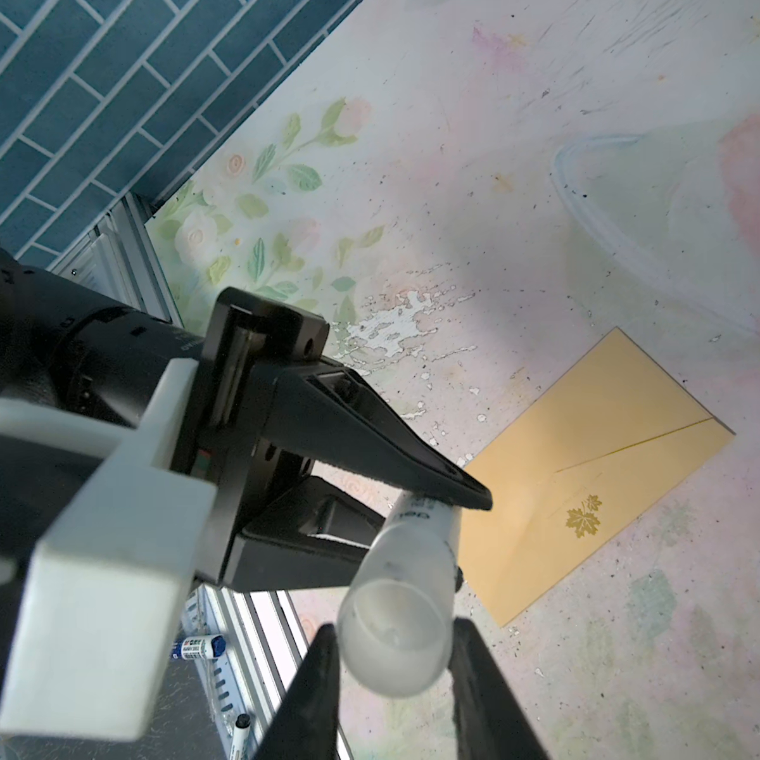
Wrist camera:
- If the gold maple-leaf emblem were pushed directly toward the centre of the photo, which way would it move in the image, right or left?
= left
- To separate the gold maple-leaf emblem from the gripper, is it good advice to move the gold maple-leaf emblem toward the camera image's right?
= yes
